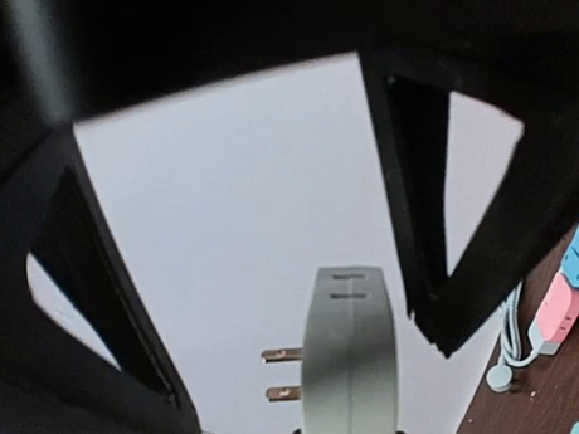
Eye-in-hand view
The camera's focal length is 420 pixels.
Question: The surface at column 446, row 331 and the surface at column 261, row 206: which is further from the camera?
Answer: the surface at column 261, row 206

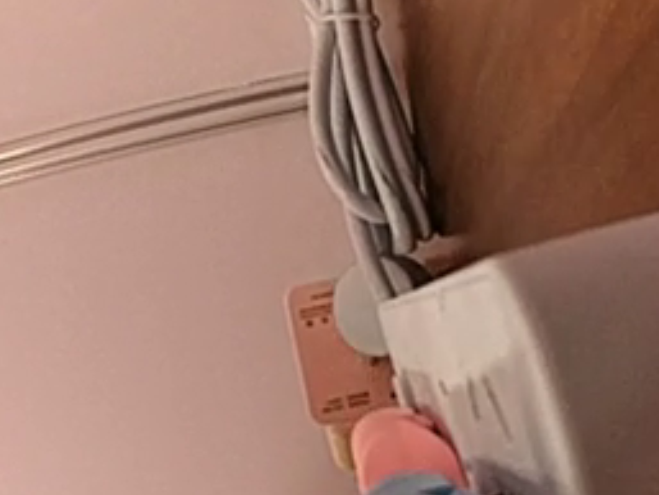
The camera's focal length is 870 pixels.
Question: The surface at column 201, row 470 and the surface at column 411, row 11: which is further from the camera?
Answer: the surface at column 201, row 470

